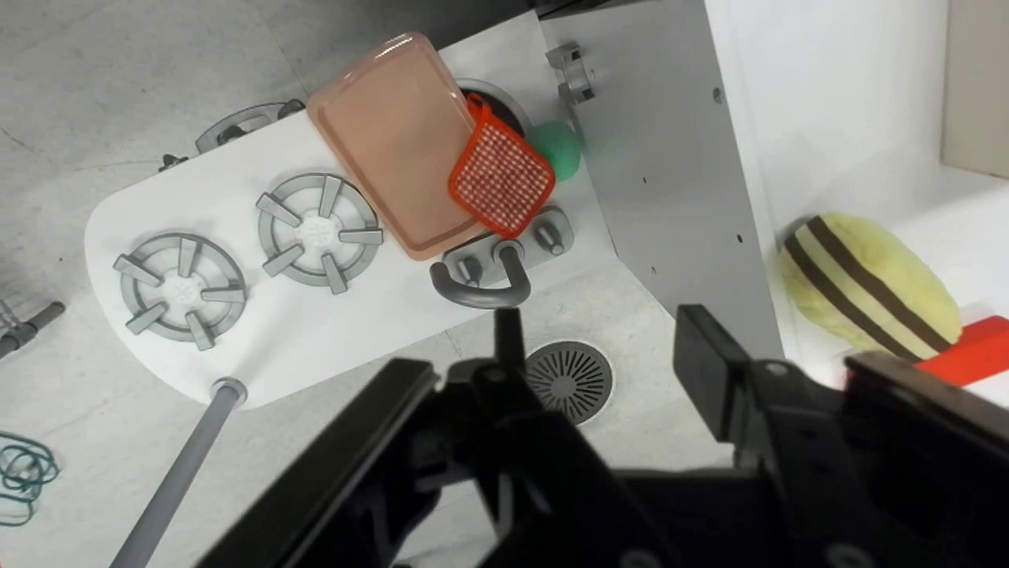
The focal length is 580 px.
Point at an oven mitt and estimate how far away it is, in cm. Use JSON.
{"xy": [863, 286], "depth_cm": 25.5}
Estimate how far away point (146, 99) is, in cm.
100.6
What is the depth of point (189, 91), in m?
1.008
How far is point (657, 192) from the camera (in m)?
0.431
